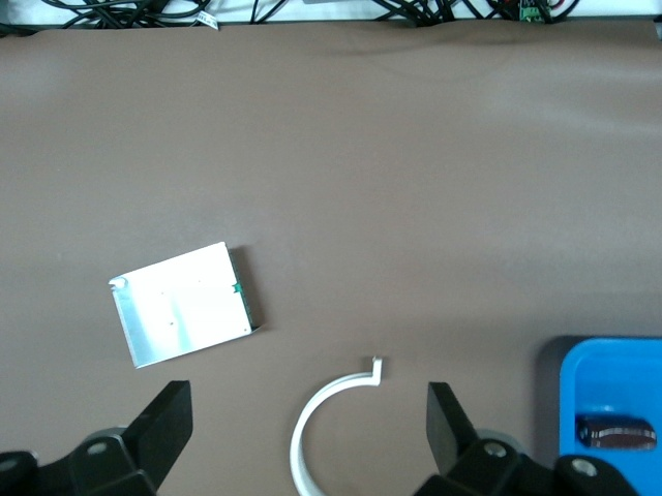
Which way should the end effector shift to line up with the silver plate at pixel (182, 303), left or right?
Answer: Left, no doubt.
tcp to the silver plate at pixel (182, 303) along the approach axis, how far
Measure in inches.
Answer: 9.7 in from the fingertips.
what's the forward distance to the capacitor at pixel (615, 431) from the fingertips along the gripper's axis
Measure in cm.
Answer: Around 21.4 cm forward.
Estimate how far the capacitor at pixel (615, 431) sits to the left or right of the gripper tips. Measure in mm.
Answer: Around 285 mm right.
